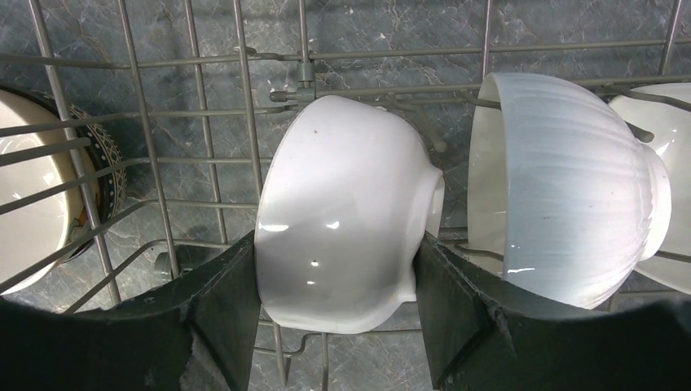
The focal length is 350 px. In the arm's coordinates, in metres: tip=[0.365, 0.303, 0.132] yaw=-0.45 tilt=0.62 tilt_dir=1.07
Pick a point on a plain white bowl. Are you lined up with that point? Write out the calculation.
Plain white bowl: pixel (342, 211)
Where the gripper would land if it went straight down: (340, 236)
Error right in the picture ≈ 0.000 m
Error up in the picture ≈ 0.020 m
Picture right, in the arm's axes = (cos(yaw), sin(yaw)) = (cos(-0.45), sin(-0.45)) = (0.900, -0.435)
Picture up, in the arm's axes = (-sin(yaw), cos(yaw)) = (0.435, 0.900)
Move = error right × picture right + error up × picture up = 0.000 × (0.900, -0.435) + 0.020 × (0.435, 0.900) = (0.009, 0.018) m
Target = tip + move = (0.365, 0.303) + (0.009, 0.018) = (0.374, 0.321) m
Length of the move = √(0.009² + 0.018²) = 0.02012 m
Lined up (within 0.02 m)? 0.02012 ≥ 0.02, so no
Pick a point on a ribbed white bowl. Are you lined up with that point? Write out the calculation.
Ribbed white bowl: pixel (570, 187)
Where the gripper would land if it went straight down: (340, 236)
Error right in the picture ≈ 0.078 m
Error up in the picture ≈ 0.028 m
Picture right, in the arm's axes = (cos(yaw), sin(yaw)) = (cos(-0.45), sin(-0.45)) = (0.900, -0.435)
Picture up, in the arm's axes = (-sin(yaw), cos(yaw)) = (0.435, 0.900)
Move = error right × picture right + error up × picture up = 0.078 × (0.900, -0.435) + 0.028 × (0.435, 0.900) = (0.082, -0.009) m
Target = tip + move = (0.365, 0.303) + (0.082, -0.009) = (0.447, 0.294) m
Length of the move = √(0.082² + (-0.009)²) = 0.082 m
Lined up (within 0.02 m)? 0.082 ≥ 0.02, so no
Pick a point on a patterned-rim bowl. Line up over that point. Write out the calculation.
Patterned-rim bowl: pixel (33, 232)
Where the gripper would land if it went straight down: (340, 236)
Error right in the picture ≈ -0.153 m
Error up in the picture ≈ -0.007 m
Picture right, in the arm's axes = (cos(yaw), sin(yaw)) = (cos(-0.45), sin(-0.45)) = (0.900, -0.435)
Picture up, in the arm's axes = (-sin(yaw), cos(yaw)) = (0.435, 0.900)
Move = error right × picture right + error up × picture up = -0.153 × (0.900, -0.435) + (-0.007) × (0.435, 0.900) = (-0.141, 0.060) m
Target = tip + move = (0.365, 0.303) + (-0.141, 0.060) = (0.224, 0.363) m
Length of the move = √((-0.141)² + 0.060²) = 0.153 m
Lined up before the move (within 0.02 m)? 0.153 ≥ 0.02, so no
